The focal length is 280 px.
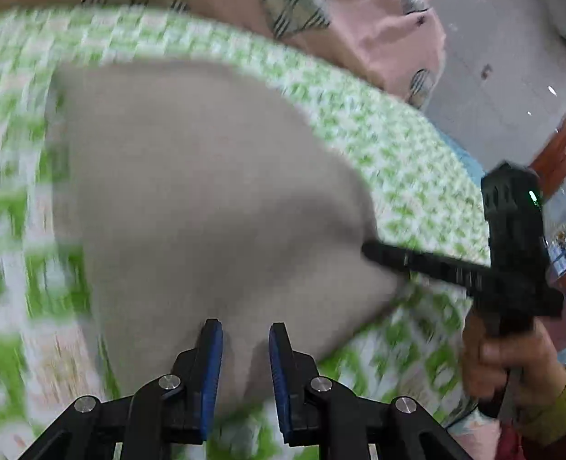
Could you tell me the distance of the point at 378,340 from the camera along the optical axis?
0.202 metres

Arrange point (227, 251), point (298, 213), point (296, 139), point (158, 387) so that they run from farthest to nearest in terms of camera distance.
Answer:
point (296, 139) > point (298, 213) > point (227, 251) > point (158, 387)

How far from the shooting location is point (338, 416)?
62 mm

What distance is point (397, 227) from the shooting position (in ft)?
1.005

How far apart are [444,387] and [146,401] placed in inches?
9.52

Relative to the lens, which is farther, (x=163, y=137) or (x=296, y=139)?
(x=296, y=139)

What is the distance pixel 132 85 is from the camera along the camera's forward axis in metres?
0.178

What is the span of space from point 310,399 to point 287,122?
9.23 inches

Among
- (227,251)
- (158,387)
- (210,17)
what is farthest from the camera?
(210,17)

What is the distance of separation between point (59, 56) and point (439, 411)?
1.758ft

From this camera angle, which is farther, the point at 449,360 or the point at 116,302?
the point at 449,360

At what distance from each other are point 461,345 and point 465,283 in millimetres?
125

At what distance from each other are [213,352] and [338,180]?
0.587 feet

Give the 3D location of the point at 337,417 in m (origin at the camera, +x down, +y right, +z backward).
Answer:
(0.048, 0.016, -0.061)

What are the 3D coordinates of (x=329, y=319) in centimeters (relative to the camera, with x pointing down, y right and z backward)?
(5.3, 2.9, -16.2)

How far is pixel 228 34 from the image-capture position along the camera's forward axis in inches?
16.82

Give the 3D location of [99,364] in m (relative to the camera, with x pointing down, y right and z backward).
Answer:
(0.061, -0.083, -0.098)

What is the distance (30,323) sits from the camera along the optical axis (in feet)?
0.294

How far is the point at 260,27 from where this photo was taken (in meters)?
0.480

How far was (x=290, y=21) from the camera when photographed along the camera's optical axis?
0.489m

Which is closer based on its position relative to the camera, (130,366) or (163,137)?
(130,366)

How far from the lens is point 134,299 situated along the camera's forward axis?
0.371ft

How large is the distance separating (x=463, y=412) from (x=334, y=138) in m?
0.378
